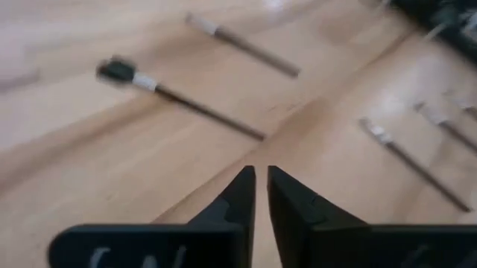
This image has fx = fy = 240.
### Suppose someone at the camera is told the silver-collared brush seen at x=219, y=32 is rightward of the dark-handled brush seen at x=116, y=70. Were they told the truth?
Yes

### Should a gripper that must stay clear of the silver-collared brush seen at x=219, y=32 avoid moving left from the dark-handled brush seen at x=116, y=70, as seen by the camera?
No

